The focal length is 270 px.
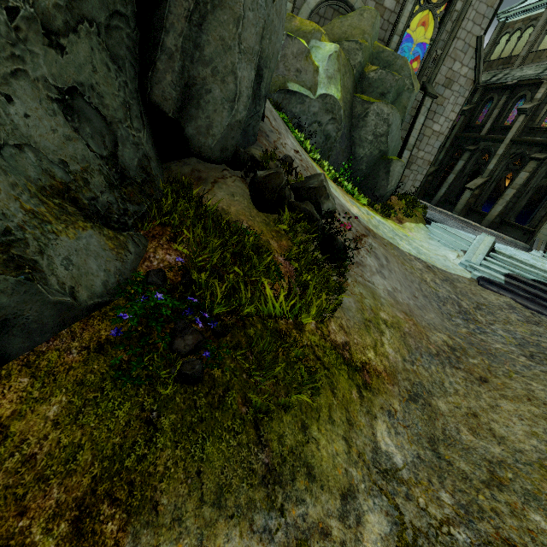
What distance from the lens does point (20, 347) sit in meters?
2.09

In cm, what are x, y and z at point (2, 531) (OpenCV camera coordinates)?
(-152, 144, 153)

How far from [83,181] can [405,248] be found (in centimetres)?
949

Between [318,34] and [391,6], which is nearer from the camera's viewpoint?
[318,34]

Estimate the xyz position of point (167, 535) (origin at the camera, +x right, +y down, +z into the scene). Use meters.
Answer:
(-0.72, 1.77, 1.85)

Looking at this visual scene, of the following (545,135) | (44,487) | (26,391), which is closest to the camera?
(44,487)

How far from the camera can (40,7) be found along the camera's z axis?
272 cm

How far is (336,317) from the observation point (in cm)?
448

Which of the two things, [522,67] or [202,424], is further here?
[522,67]

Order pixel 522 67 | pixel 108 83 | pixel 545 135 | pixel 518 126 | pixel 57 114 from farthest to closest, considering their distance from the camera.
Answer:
pixel 522 67, pixel 518 126, pixel 545 135, pixel 108 83, pixel 57 114

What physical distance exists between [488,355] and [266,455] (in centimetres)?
576

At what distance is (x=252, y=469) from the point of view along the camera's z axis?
238cm

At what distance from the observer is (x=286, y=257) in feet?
15.1

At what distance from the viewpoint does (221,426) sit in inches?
97.7

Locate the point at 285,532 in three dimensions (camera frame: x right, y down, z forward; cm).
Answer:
(10, 208, 220)

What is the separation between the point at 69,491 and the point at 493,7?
23.9 m

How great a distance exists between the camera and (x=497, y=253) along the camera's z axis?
11078mm

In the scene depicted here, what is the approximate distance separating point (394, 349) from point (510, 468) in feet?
6.47

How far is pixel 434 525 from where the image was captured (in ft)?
8.91

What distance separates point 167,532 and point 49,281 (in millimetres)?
2031

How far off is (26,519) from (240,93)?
5232 millimetres

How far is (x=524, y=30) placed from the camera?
65.8 feet

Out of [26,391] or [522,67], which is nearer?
[26,391]
